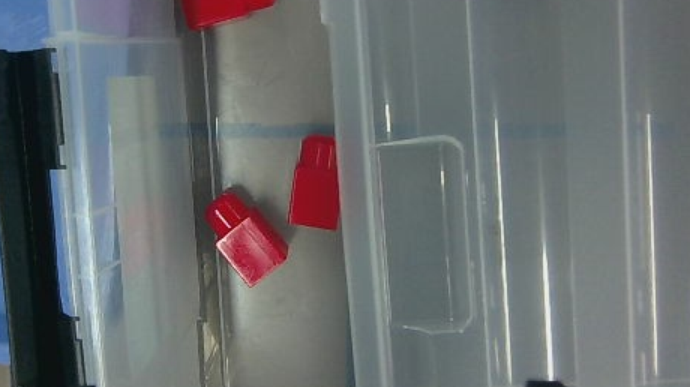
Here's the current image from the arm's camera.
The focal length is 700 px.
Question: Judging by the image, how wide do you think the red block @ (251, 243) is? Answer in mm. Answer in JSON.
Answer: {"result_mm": 33}

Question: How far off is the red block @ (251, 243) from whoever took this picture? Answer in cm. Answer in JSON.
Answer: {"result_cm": 43.8}

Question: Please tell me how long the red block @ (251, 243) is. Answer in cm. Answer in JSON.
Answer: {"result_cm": 5.8}

